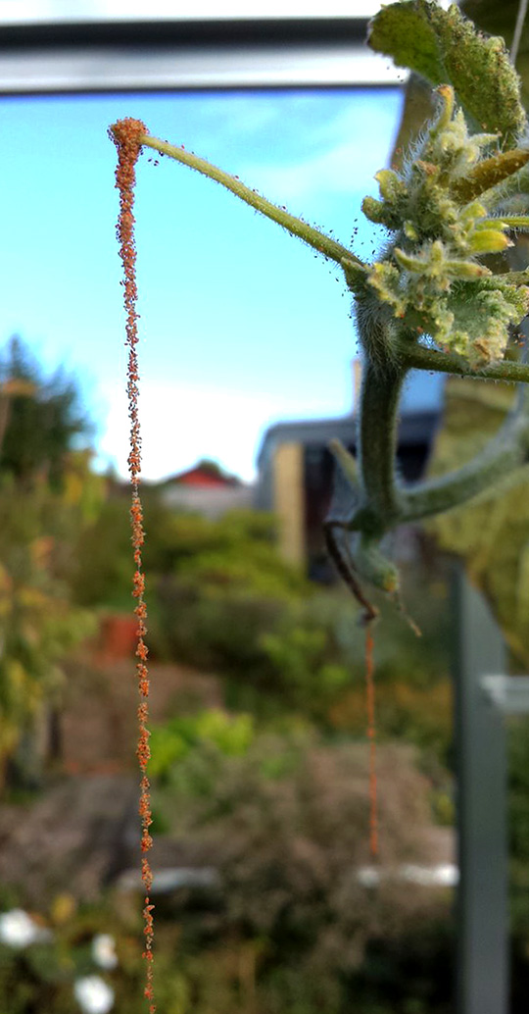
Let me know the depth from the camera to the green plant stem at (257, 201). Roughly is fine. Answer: 16 cm from the camera.
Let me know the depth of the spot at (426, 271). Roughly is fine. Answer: 16 cm from the camera.
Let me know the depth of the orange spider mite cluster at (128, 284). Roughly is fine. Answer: 16 cm from the camera.
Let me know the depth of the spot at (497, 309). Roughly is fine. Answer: 16 cm from the camera.
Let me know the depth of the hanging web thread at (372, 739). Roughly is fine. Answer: 21 cm from the camera.
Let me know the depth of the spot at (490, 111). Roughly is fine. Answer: 18 cm from the camera.
